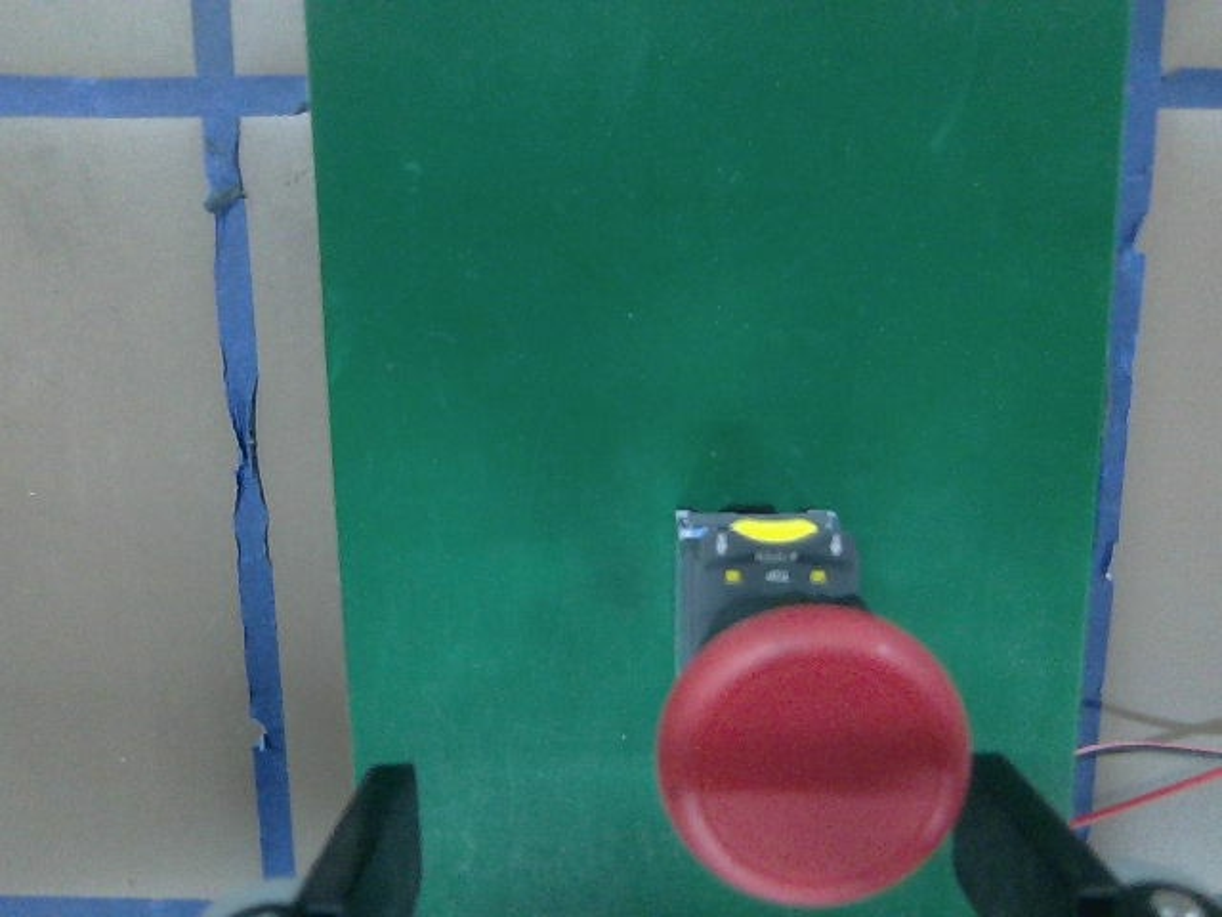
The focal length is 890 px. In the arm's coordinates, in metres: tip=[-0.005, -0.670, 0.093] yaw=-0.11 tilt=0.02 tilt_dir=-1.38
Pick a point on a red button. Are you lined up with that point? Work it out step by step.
Red button: at (816, 744)
Going straight down, the gripper lands at: (680, 778)
Gap right in the image ≈ 0.017 m
Gap up in the image ≈ 0.022 m
Image right, in the arm's axes = (cos(yaw), sin(yaw)) = (cos(-0.11), sin(-0.11)) = (0.994, -0.110)
Image up, in the arm's axes = (-sin(yaw), cos(yaw)) = (0.110, 0.994)
Move = gap right × image right + gap up × image up = 0.017 × (0.994, -0.110) + 0.022 × (0.110, 0.994) = (0.019, 0.020) m
New position = tip + move = (-0.005, -0.670) + (0.019, 0.020) = (0.014, -0.650) m
Length of the move = √(0.019² + 0.020²) = 0.028 m
Lined up (within 0.02 m)? 0.028 ≥ 0.02, so no
